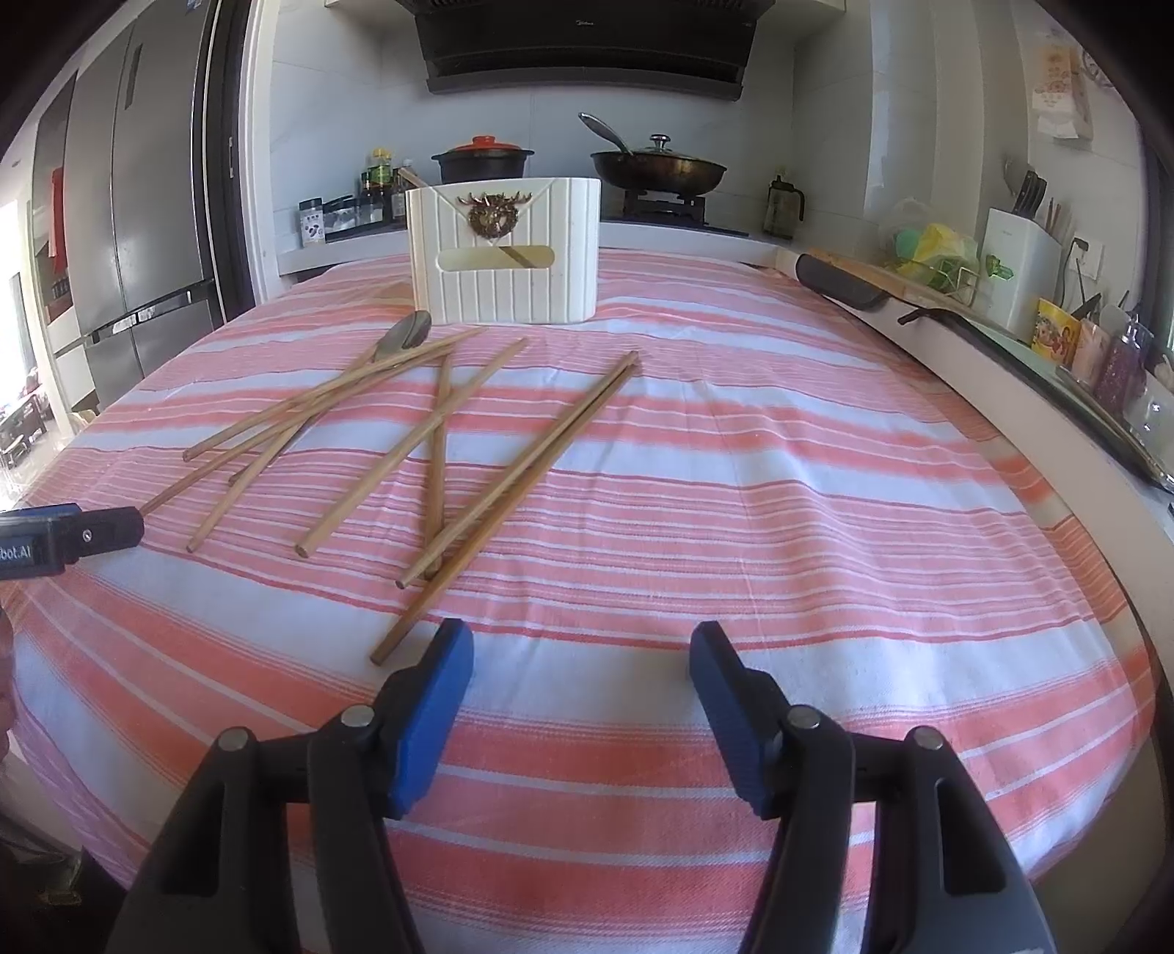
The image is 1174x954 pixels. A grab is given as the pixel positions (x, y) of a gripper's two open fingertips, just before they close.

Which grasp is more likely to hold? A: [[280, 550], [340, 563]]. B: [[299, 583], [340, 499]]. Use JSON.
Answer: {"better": "A", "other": "slips"}

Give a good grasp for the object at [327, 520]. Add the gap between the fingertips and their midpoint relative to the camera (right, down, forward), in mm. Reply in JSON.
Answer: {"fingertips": [[294, 534], [351, 536]], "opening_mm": 27, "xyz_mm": [-95, 10, 148]}

